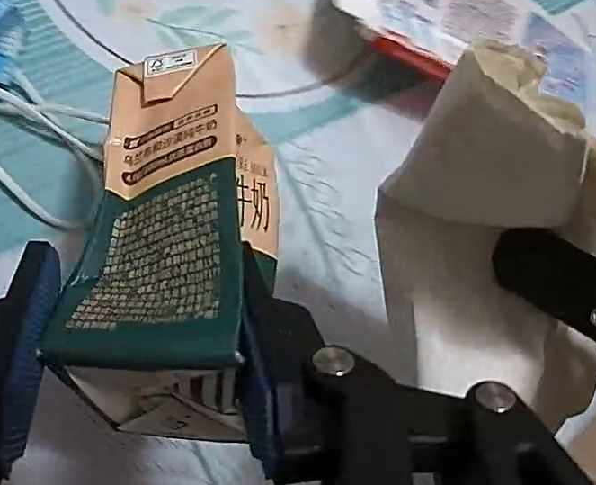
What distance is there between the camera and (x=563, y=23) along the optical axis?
0.30 metres

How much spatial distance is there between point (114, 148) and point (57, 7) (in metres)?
0.12

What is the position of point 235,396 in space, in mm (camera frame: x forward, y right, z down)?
(90, -9, 25)

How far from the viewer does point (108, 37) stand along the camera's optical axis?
0.20 m

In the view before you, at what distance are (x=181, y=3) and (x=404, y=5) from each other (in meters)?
0.10

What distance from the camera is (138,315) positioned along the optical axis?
0.284 ft

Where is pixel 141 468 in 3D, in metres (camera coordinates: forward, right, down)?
(0.185, -0.050, 0.084)

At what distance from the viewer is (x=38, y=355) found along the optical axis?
0.09 m

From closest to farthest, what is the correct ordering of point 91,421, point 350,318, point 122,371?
point 122,371, point 91,421, point 350,318

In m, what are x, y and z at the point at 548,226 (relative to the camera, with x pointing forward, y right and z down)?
(0.131, 0.064, -0.001)

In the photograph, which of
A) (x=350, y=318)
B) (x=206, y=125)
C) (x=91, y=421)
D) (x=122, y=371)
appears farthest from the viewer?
(x=350, y=318)

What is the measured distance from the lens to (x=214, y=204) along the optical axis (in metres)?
0.10

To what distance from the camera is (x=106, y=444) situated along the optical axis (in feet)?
0.60

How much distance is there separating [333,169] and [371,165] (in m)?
0.02

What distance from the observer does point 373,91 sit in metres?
0.24

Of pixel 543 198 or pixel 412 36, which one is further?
pixel 412 36

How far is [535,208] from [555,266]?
15 millimetres

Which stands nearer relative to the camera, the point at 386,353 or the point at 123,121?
the point at 123,121

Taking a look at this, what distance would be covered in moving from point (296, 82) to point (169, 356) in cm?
16.9

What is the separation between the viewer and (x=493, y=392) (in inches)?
3.09

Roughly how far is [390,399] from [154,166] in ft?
0.23

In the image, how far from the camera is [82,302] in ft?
0.30

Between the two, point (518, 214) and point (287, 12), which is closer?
point (518, 214)
